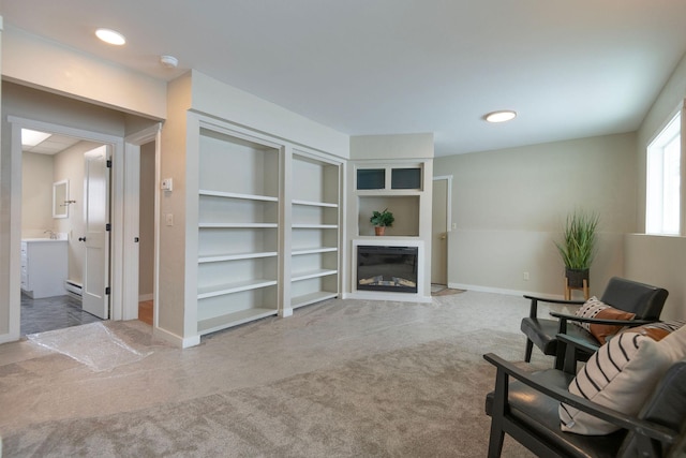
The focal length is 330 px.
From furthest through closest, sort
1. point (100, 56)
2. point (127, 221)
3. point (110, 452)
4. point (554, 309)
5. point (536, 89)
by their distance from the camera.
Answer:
point (554, 309)
point (127, 221)
point (536, 89)
point (100, 56)
point (110, 452)

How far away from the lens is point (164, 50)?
254 cm

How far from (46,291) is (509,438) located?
606 centimetres

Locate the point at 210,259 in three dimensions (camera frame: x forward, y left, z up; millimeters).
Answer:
(3229, 1298, -294)

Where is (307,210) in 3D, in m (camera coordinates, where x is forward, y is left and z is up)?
(4.75, 0.52, 0.26)

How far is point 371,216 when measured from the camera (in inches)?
210

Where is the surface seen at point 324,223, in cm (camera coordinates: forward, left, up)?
(503, 29, 8)

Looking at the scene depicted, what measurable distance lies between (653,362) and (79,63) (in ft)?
12.5

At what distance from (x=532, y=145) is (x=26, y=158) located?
27.2ft

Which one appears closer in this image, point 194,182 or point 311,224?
point 194,182

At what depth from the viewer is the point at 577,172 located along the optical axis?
193 inches

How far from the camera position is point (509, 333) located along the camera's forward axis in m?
3.41

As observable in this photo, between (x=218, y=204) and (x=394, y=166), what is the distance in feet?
8.46

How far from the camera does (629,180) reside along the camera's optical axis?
14.9 ft

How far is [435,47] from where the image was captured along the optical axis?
2447 mm

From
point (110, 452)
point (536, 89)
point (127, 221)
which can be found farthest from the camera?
point (127, 221)

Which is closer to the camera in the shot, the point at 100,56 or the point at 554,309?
the point at 100,56

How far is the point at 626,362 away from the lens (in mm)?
1061

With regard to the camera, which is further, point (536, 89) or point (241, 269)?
point (241, 269)

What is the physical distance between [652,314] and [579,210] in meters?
3.29

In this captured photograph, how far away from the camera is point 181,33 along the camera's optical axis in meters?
2.32

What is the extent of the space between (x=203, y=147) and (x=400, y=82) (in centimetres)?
211

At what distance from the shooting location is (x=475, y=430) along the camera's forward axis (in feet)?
5.78
